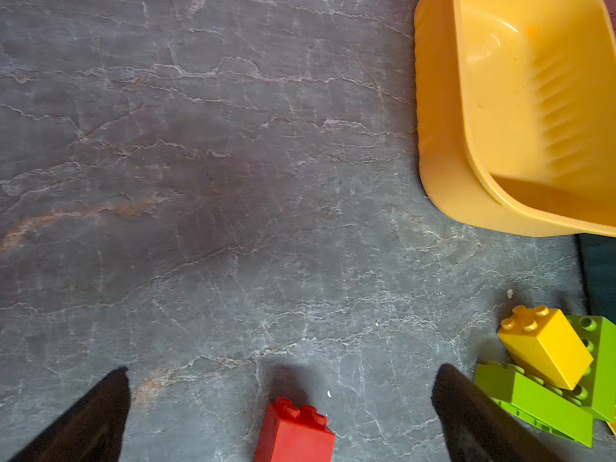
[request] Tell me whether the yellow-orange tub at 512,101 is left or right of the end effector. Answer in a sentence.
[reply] With respect to the fingers, the yellow-orange tub at 512,101 is located on the right.
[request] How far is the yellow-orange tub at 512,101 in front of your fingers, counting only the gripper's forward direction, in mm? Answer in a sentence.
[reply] To be level with the yellow-orange tub at 512,101, the gripper must still advance 254 millimetres.
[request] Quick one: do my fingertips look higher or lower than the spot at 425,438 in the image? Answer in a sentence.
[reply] In the image, the fingertips appear higher than the spot at 425,438.
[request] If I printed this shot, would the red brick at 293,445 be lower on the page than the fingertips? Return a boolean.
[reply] True.
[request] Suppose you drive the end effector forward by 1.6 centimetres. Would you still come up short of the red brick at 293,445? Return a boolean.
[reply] True
